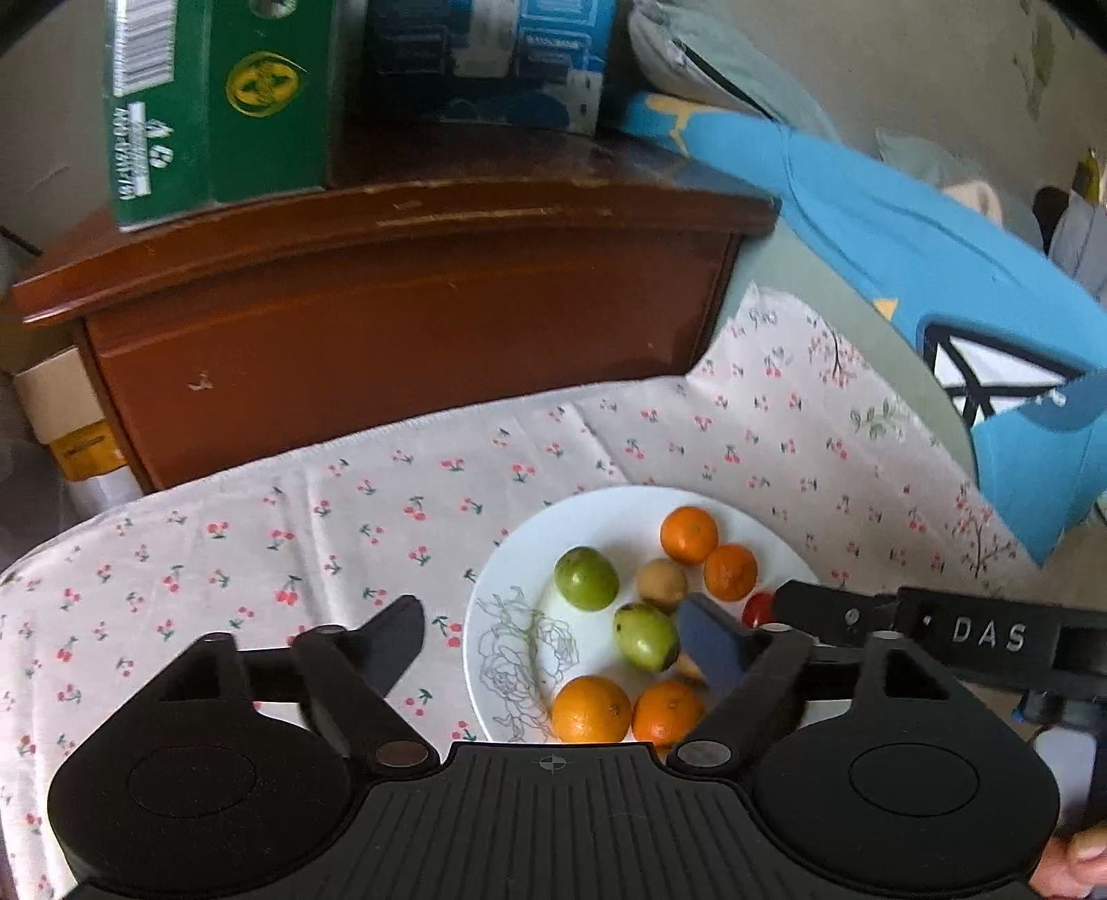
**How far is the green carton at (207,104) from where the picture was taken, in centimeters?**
14.1 cm

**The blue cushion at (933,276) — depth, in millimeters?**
237 mm

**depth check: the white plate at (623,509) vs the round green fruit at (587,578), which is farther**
The white plate

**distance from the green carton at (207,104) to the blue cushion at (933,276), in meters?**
0.398 m

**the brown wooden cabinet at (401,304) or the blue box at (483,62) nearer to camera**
The brown wooden cabinet

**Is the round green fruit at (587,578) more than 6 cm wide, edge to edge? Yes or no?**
No

